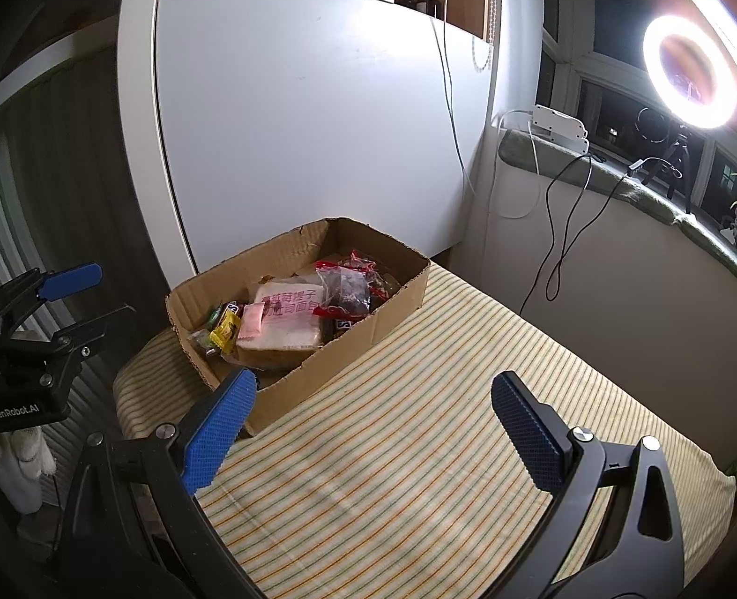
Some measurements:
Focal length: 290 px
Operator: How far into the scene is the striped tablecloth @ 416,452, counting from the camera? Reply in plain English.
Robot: The picture puts the striped tablecloth @ 416,452 at a depth of 216 millimetres.
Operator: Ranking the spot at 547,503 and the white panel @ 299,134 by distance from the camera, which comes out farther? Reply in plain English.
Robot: Of the spot at 547,503 and the white panel @ 299,134, the more remote from the camera is the white panel @ 299,134.
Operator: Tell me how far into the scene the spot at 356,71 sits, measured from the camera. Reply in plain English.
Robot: The distance between the lens and the spot at 356,71 is 291 millimetres.
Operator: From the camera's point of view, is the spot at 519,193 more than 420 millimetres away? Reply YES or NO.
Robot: YES
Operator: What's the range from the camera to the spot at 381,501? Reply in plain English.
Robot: The depth of the spot at 381,501 is 182 millimetres.
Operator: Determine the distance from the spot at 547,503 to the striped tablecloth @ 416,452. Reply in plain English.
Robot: As the crow flies, the spot at 547,503 to the striped tablecloth @ 416,452 is 133 millimetres.
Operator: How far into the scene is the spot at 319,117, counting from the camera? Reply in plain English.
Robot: In camera coordinates, the spot at 319,117 has a depth of 304 millimetres.
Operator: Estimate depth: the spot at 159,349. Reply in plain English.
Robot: The camera sees the spot at 159,349 at a depth of 272 millimetres.
